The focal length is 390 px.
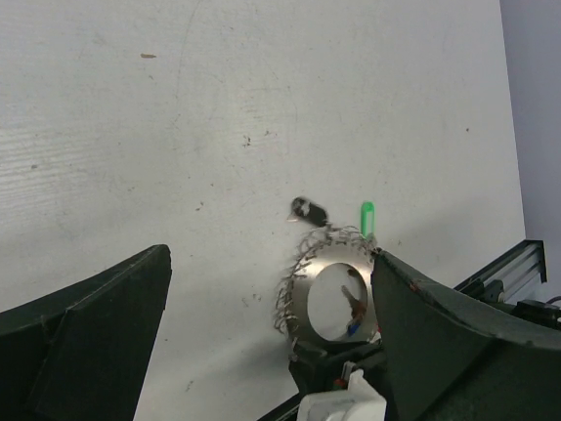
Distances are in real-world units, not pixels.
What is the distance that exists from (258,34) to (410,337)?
35.1 cm

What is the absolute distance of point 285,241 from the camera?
1.297 feet

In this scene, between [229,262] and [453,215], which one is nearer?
[229,262]

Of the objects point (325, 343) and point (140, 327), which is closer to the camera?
point (140, 327)

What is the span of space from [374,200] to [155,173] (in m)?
0.278

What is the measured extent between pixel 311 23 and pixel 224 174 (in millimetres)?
205

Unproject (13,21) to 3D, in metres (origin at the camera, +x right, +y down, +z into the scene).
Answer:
(-0.180, -0.128, 0.258)

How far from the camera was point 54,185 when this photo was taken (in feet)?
0.888

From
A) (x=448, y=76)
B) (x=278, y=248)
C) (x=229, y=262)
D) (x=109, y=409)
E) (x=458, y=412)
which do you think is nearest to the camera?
(x=458, y=412)

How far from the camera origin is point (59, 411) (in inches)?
3.08

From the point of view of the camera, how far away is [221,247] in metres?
0.350

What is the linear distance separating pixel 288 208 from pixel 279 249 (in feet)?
0.143

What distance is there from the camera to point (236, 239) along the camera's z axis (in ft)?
1.180

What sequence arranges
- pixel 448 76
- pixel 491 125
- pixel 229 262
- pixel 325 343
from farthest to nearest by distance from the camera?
pixel 491 125
pixel 448 76
pixel 325 343
pixel 229 262

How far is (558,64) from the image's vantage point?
2.337ft

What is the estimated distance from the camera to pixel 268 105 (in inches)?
15.14

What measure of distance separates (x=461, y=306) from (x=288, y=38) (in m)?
0.375

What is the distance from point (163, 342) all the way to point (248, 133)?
7.95 inches

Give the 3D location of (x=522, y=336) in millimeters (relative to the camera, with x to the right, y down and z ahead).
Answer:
(44, 23, 69)

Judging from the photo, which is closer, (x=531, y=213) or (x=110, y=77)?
(x=110, y=77)

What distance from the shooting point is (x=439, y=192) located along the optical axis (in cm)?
57.6

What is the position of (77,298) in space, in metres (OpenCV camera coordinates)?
(-0.049, 0.021, 0.091)

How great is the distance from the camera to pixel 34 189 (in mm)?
263
